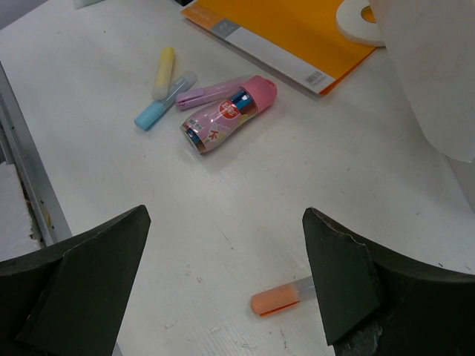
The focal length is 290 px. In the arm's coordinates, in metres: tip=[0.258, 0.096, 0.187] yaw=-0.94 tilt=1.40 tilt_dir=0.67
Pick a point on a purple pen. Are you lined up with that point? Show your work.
Purple pen: pixel (194, 98)
Going straight down, the gripper lands at: (264, 278)
Offset right in the image ≈ -0.089 m
Offset up in the image ≈ 0.244 m
Image right, in the arm's axes = (cos(yaw), sin(yaw)) = (cos(-0.94), sin(-0.94)) = (0.590, -0.808)
Image up, in the arm's axes = (-sin(yaw), cos(yaw)) = (0.808, 0.590)
Move = offset right * image right + offset up * image up = -0.089 * (0.590, -0.808) + 0.244 * (0.808, 0.590) = (0.145, 0.216) m
Goal = tip + move = (0.258, 0.096) + (0.145, 0.216) = (0.403, 0.312) m
Distance to move = sqrt(0.145^2 + 0.216^2) = 0.260 m
Lined up (within 0.02 m)? 0.260 >= 0.02, so no
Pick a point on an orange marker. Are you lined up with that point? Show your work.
Orange marker: pixel (276, 300)
Going straight down, the gripper lands at: (264, 278)
Offset right in the image ≈ 0.012 m
Offset up in the image ≈ -0.024 m
Image right, in the arm's axes = (cos(yaw), sin(yaw)) = (cos(-0.94), sin(-0.94)) = (0.590, -0.808)
Image up, in the arm's axes = (-sin(yaw), cos(yaw)) = (0.808, 0.590)
Move = offset right * image right + offset up * image up = 0.012 * (0.590, -0.808) + (-0.024) * (0.808, 0.590) = (-0.012, -0.024) m
Goal = tip + move = (0.258, 0.096) + (-0.012, -0.024) = (0.246, 0.072) m
Distance to move = sqrt((-0.012)^2 + (-0.024)^2) = 0.027 m
Lined up (within 0.02 m)? 0.027 >= 0.02, so no
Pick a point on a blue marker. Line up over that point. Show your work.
Blue marker: pixel (149, 116)
Going straight down, the gripper lands at: (264, 278)
Offset right in the image ≈ -0.153 m
Offset up in the image ≈ 0.221 m
Image right, in the arm's axes = (cos(yaw), sin(yaw)) = (cos(-0.94), sin(-0.94)) = (0.590, -0.808)
Image up, in the arm's axes = (-sin(yaw), cos(yaw)) = (0.808, 0.590)
Move = offset right * image right + offset up * image up = -0.153 * (0.590, -0.808) + 0.221 * (0.808, 0.590) = (0.088, 0.254) m
Goal = tip + move = (0.258, 0.096) + (0.088, 0.254) = (0.346, 0.350) m
Distance to move = sqrt(0.088^2 + 0.254^2) = 0.269 m
Lined up before the move (within 0.02 m)? 0.269 >= 0.02, so no
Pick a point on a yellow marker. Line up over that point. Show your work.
Yellow marker: pixel (167, 57)
Going straight down, the gripper lands at: (264, 278)
Offset right in the image ≈ -0.138 m
Offset up in the image ≈ 0.333 m
Image right, in the arm's axes = (cos(yaw), sin(yaw)) = (cos(-0.94), sin(-0.94)) = (0.590, -0.808)
Image up, in the arm's axes = (-sin(yaw), cos(yaw)) = (0.808, 0.590)
Move = offset right * image right + offset up * image up = -0.138 * (0.590, -0.808) + 0.333 * (0.808, 0.590) = (0.188, 0.308) m
Goal = tip + move = (0.258, 0.096) + (0.188, 0.308) = (0.446, 0.404) m
Distance to move = sqrt(0.188^2 + 0.308^2) = 0.361 m
Lined up before the move (within 0.02 m)? 0.361 >= 0.02, so no
